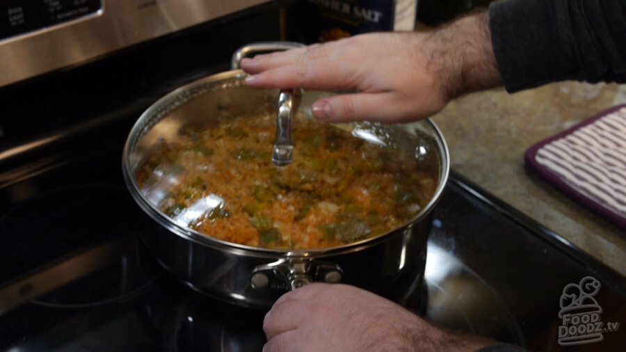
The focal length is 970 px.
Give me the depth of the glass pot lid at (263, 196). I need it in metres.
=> 0.837 metres
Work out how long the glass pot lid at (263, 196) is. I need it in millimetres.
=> 285 millimetres
